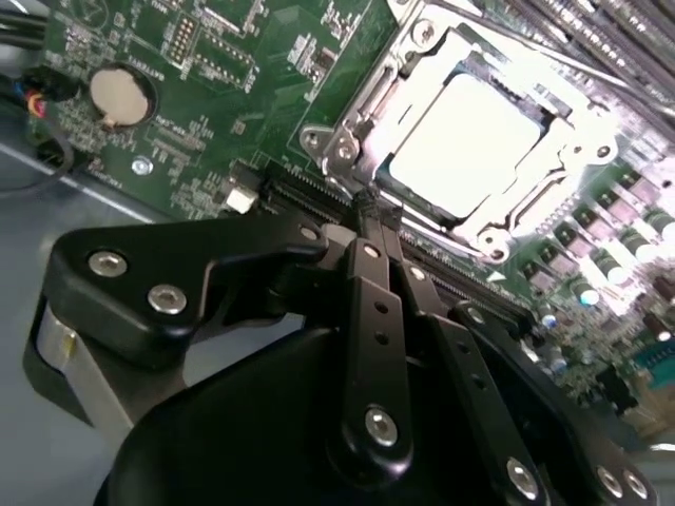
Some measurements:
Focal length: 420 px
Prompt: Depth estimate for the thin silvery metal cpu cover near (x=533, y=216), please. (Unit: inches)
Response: About 6.7 inches.

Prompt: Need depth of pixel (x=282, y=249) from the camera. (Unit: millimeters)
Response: Its depth is about 102 millimeters.

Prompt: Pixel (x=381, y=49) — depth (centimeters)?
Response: Roughly 14.0 centimeters from the viewpoint.

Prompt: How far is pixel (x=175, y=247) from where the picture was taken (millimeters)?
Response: Maybe 85 millimeters.

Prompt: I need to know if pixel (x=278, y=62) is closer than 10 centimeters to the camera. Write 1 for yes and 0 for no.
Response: 0

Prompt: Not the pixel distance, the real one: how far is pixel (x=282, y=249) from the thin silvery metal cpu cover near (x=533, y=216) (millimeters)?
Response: Looks like 116 millimeters.

